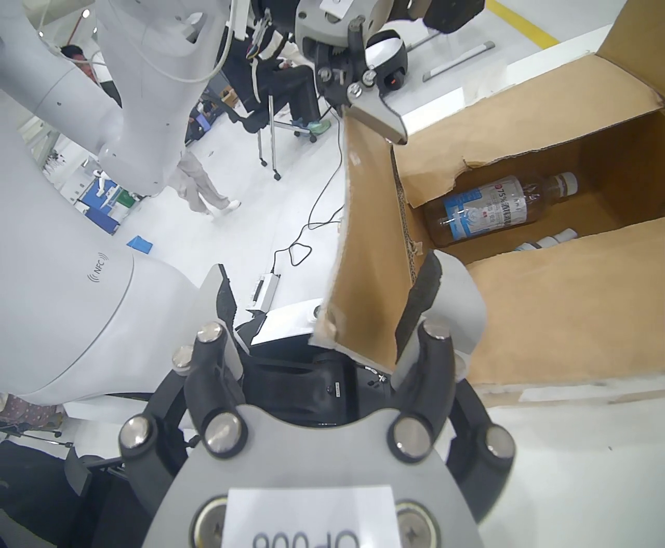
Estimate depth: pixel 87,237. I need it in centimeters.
27.2 cm
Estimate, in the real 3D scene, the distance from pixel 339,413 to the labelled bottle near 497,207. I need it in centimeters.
67.0 cm
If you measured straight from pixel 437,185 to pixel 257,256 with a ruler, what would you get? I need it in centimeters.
166.8 cm
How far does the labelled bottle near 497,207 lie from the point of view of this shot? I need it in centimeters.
30.6 cm
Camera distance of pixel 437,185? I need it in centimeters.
26.1 cm
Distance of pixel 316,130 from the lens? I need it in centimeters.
216.4 cm
